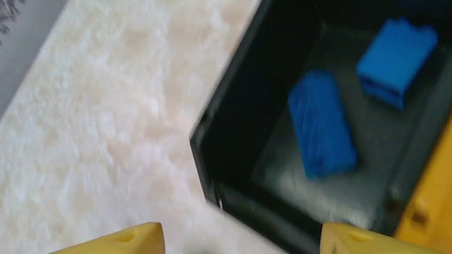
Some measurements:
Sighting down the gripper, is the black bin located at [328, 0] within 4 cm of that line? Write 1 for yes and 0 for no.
0
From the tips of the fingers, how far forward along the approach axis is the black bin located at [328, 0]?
Something like 0.156 m.
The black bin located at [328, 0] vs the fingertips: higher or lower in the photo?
The black bin located at [328, 0] is higher in the photo.
